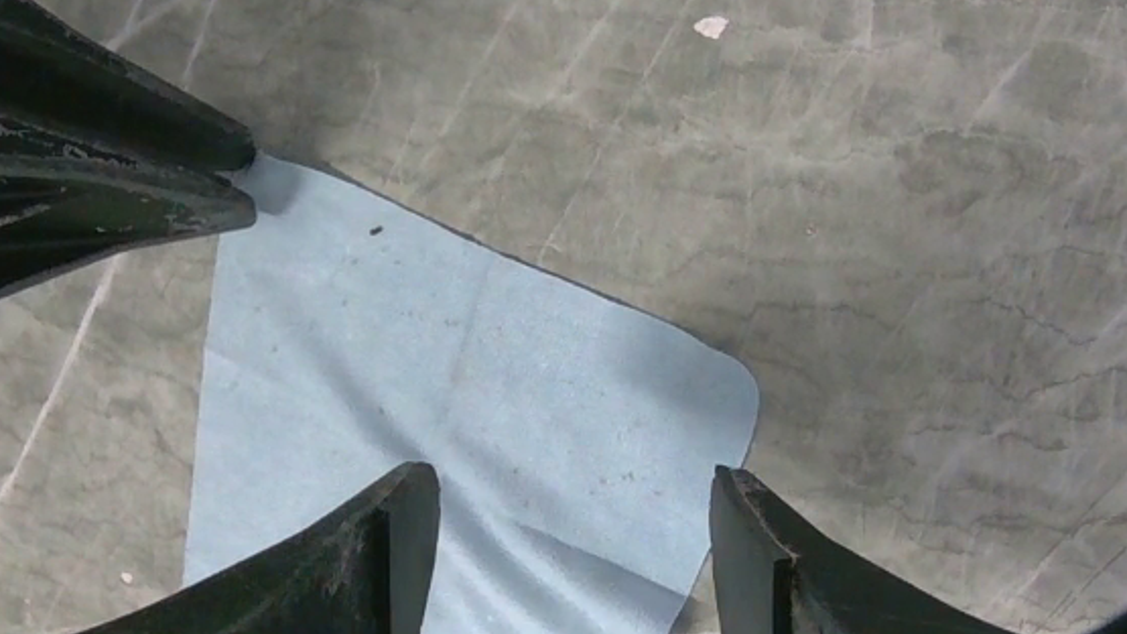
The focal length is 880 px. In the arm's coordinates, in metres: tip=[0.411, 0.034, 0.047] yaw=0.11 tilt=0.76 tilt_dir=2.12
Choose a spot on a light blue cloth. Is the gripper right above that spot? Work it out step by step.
Light blue cloth: pixel (403, 350)
Spot straight below the gripper: (647, 434)
Offset right in the picture: about -0.059 m
Offset up in the picture: about 0.014 m
Picture right, in the arm's axes = (cos(yaw), sin(yaw)) = (cos(0.11), sin(0.11)) = (0.994, 0.110)
Picture up, in the arm's axes = (-sin(yaw), cos(yaw)) = (-0.110, 0.994)
Move = offset right * picture right + offset up * picture up = -0.059 * (0.994, 0.110) + 0.014 * (-0.110, 0.994) = (-0.060, 0.007) m
New position = tip + move = (0.411, 0.034) + (-0.060, 0.007) = (0.351, 0.041) m
Distance to move = sqrt((-0.060)^2 + 0.007^2) = 0.060 m
Lined up (within 0.02 m)? 0.060 >= 0.02, so no
